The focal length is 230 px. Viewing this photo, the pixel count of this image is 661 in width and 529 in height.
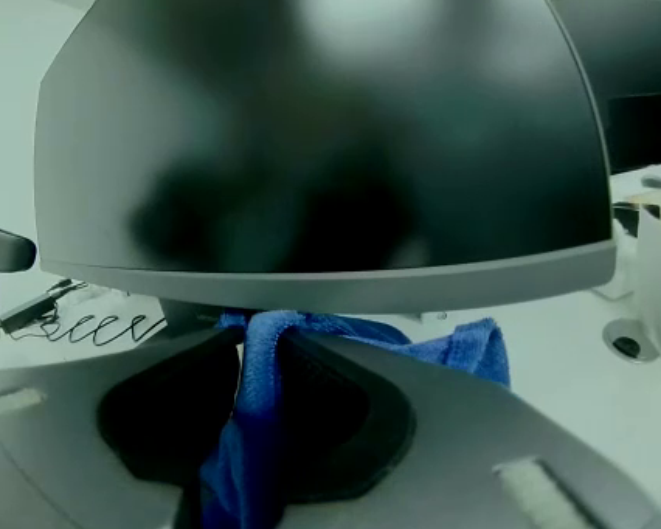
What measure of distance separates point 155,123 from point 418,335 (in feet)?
1.007

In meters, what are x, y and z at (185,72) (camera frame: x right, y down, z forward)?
(-0.074, -0.104, 0.083)

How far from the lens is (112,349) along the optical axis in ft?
0.811

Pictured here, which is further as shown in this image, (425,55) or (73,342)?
(73,342)

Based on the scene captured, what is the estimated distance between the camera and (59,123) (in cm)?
11.5

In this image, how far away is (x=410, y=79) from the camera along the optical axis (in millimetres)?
71

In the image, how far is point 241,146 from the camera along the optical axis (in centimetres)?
9.0

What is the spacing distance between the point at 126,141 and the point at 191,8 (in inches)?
3.91

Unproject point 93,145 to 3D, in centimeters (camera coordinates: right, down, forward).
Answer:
(-18.8, -9.0, 11.0)

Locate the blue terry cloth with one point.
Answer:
[238, 477]

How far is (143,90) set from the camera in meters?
0.090

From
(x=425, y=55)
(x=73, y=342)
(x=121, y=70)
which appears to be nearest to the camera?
(x=425, y=55)

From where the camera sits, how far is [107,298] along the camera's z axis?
1.253 feet

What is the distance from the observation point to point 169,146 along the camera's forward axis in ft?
0.320

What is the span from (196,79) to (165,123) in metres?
0.032

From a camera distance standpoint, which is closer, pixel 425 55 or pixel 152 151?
pixel 425 55

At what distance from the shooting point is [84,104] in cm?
10.2

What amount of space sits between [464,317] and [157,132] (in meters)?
0.344
